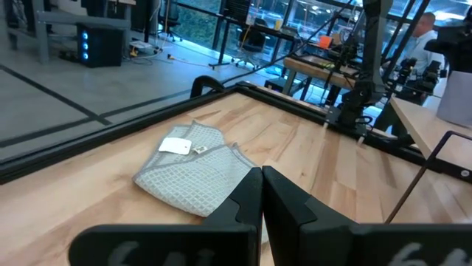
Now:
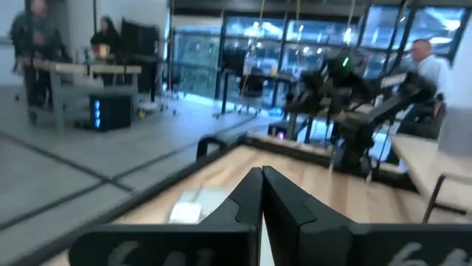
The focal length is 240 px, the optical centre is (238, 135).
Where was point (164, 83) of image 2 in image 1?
[160, 24]
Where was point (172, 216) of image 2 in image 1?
[160, 148]
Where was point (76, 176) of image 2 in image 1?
[61, 108]
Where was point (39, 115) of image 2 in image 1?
[20, 39]
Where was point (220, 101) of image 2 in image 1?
[217, 51]
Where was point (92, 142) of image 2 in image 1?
[79, 76]
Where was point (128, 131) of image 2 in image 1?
[118, 70]
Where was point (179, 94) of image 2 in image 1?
[175, 38]
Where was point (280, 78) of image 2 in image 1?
[284, 33]
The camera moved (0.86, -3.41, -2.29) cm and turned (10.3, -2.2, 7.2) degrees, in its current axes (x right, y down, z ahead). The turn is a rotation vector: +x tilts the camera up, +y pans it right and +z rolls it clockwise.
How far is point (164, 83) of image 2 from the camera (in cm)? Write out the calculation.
Match in image 1: (160, 24)
Lens distortion: small
Corrected for the turn = (160, 24) rotated by (-10.3, 2.2, -7.2) degrees = (165, 83)
Shift in x = 165 − 164 = 1 px, too small to triangulate
Depth by eye ≈ 540.2 cm
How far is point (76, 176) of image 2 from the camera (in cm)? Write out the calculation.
Match in image 1: (61, 108)
Lens distortion: small
Corrected for the turn = (61, 108) rotated by (-10.3, 2.2, -7.2) degrees = (75, 173)
Shift in y = 173 − 176 = -3 px, too small to triangulate
Depth by eye ≈ 217.1 cm
